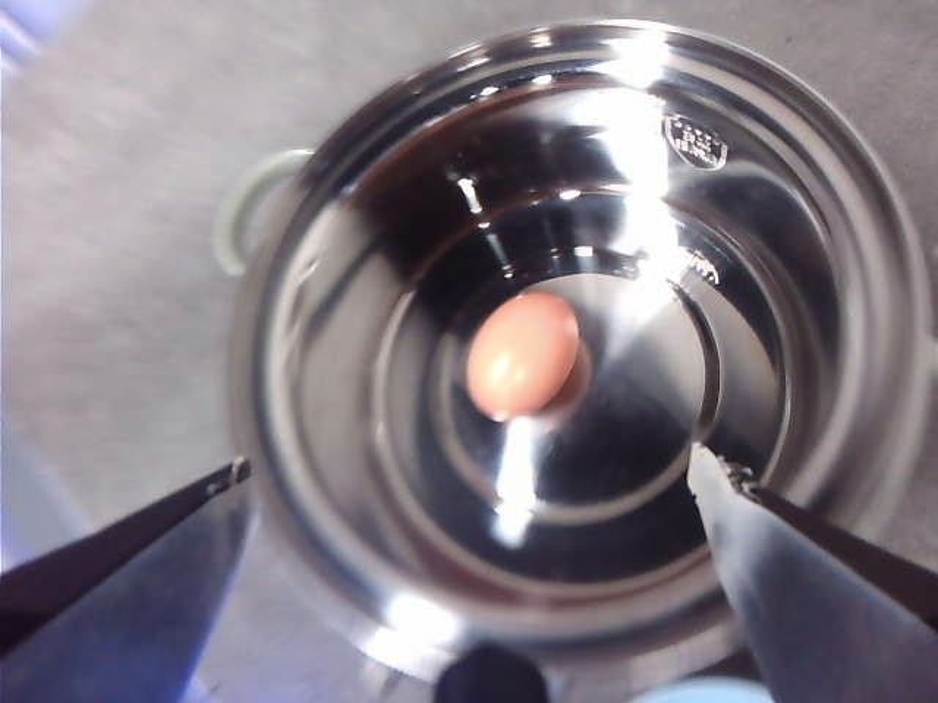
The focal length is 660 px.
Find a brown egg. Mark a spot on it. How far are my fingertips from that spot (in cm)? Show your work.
Where the fingertips would meet: at (480, 476), depth: about 13.4 cm
Brown egg: at (522, 352), depth: about 27.1 cm
Ahead = object depth - fingertip depth = 27.1 - 13.4 = 13.7 cm
Right of the fingertips: about 1.7 cm
Down from the fingertips: about -2.5 cm
Distance = sqrt(ahead^2 + right^2 + down^2) = sqrt(13.7^2 + 1.7^2 + (-2.5)^2) = 14.0 cm
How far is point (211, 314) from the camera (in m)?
0.44
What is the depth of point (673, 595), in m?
0.19
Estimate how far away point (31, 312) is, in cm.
48.2
